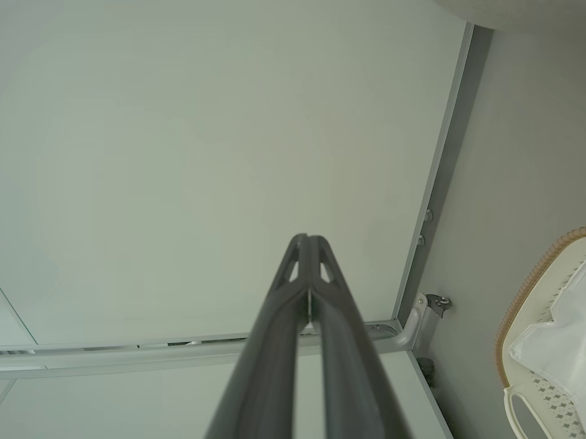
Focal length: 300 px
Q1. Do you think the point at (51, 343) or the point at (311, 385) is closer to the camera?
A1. The point at (311, 385)

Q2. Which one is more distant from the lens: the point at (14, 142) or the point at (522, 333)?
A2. The point at (14, 142)

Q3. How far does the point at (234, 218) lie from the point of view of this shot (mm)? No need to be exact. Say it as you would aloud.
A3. Seven hundred seventy-six millimetres

